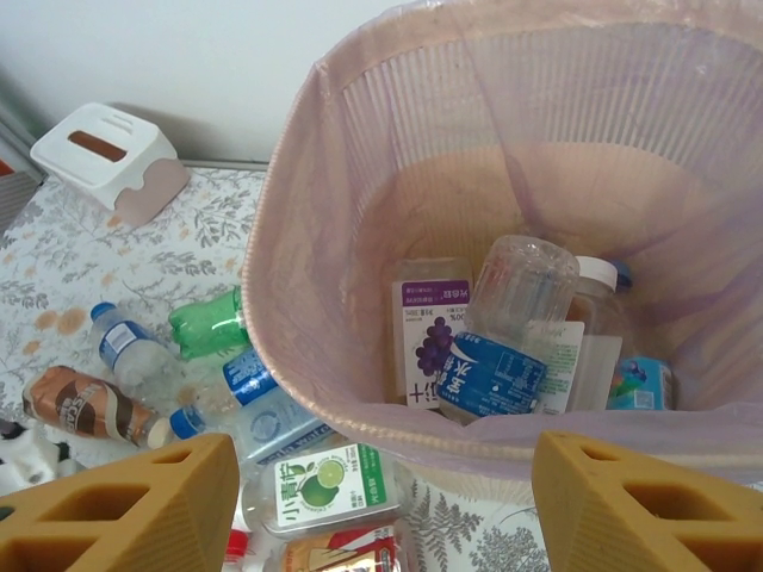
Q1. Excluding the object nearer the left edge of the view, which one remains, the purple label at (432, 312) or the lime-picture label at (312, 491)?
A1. the purple label

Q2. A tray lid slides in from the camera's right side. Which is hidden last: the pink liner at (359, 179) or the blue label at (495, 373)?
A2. the pink liner

